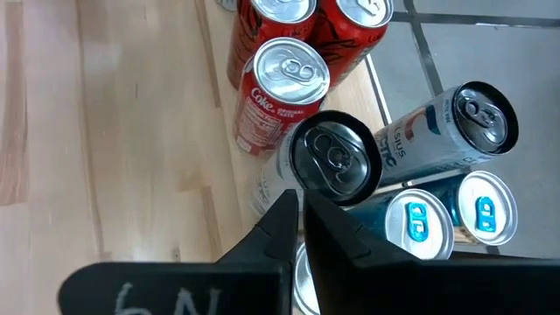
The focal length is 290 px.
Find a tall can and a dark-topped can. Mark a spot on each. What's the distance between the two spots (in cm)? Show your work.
Tall can: at (459, 131), depth ≈ 18.3 cm
Dark-topped can: at (325, 160), depth ≈ 15.4 cm
Difference in the image plane ≈ 9.4 cm
Depth difference = 18.3 - 15.4 = 2.9 cm
Distance = sqrt(difference in the image plane^2 + depth difference^2) = sqrt(9.4^2 + 2.9^2) = 9.8 cm
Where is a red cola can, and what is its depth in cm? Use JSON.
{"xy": [271, 18], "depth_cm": 20.8}
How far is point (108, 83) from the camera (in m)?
0.332
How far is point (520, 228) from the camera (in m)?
1.470
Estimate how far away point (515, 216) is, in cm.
20.1
